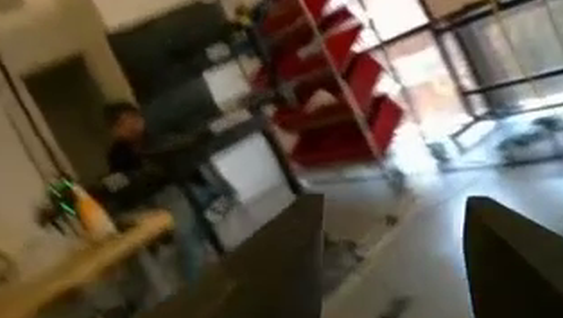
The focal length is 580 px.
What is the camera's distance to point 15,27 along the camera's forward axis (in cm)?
414.9

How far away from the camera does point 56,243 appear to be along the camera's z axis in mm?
2820

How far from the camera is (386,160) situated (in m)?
3.993

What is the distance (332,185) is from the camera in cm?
451.9

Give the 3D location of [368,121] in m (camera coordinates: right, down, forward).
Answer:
(0.604, -0.260, 3.941)

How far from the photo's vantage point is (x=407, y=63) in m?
4.170

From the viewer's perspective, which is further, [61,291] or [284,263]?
[61,291]

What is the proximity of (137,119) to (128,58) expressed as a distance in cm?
40.9

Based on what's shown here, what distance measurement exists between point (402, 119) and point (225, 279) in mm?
4194

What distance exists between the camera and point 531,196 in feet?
9.059

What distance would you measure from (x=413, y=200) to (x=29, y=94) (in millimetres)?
2588

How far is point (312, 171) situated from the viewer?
464.1cm

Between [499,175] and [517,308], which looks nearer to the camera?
[517,308]

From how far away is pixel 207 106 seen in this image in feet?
9.580

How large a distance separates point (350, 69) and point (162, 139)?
161.1 cm

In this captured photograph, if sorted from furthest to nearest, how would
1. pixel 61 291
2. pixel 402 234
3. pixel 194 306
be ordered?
pixel 402 234, pixel 61 291, pixel 194 306

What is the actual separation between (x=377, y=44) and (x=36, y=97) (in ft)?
7.753

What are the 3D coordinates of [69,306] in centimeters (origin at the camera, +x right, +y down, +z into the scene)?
(-90.5, 62.9, 265.0)

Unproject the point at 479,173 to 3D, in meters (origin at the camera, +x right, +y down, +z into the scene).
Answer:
(1.208, 0.088, 3.432)

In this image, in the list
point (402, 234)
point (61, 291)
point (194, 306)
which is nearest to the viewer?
point (194, 306)

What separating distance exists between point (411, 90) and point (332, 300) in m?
2.002

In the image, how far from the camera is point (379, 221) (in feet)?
11.399
